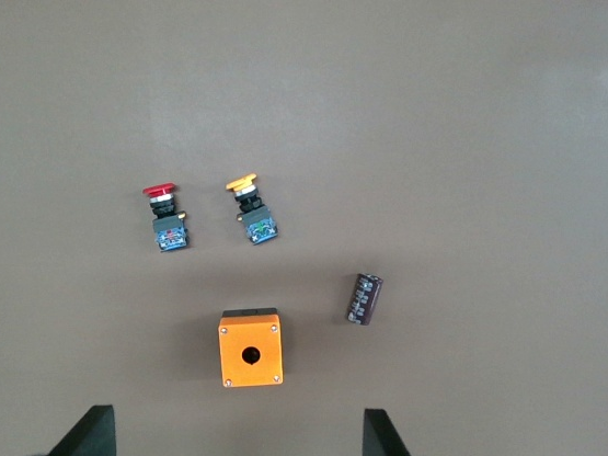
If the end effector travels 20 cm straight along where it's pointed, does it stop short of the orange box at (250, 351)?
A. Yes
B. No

A

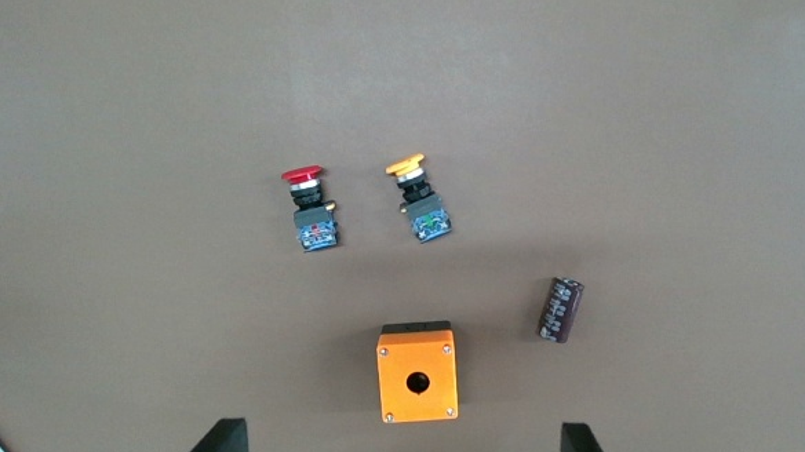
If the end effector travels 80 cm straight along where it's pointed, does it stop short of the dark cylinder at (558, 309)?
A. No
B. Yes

A

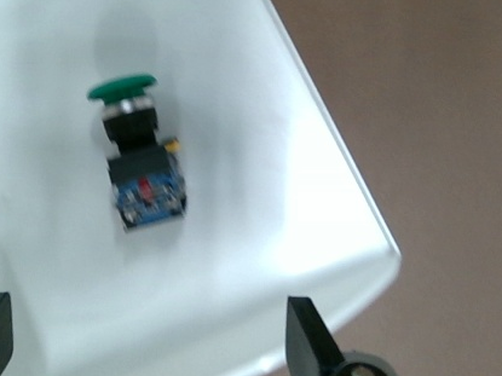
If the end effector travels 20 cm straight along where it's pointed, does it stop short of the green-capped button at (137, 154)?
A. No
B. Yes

A

